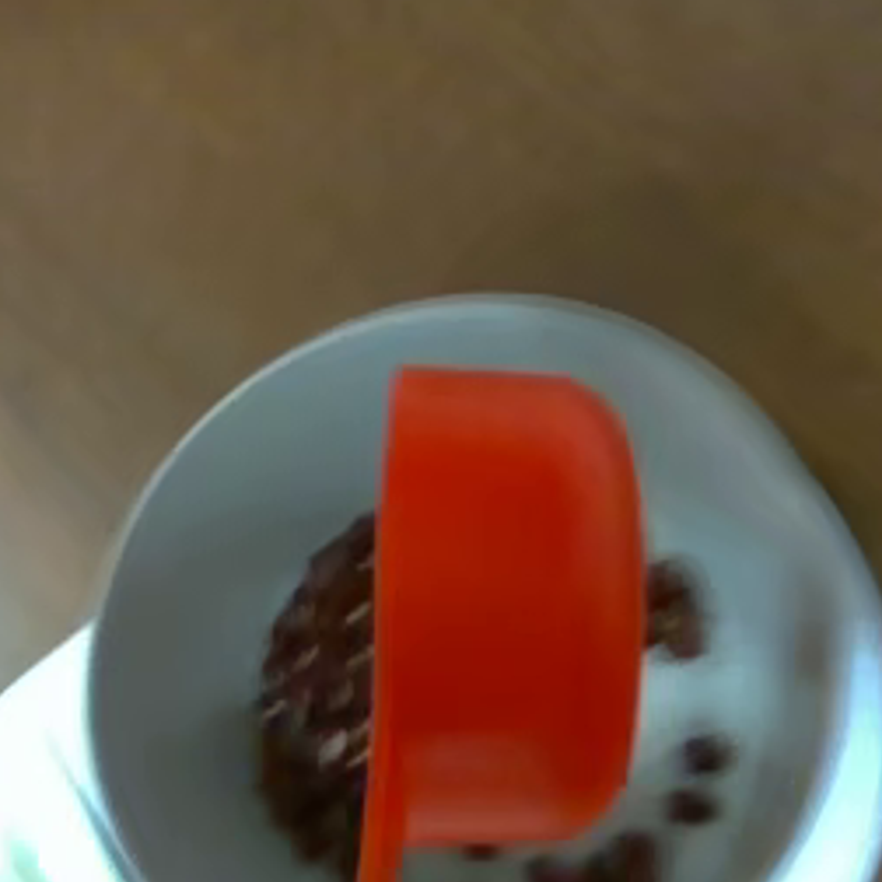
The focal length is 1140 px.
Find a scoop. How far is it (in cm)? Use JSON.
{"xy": [509, 589], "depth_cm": 11.3}
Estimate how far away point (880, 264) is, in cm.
27.2
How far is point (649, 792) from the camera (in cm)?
20.4
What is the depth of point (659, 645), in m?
0.211
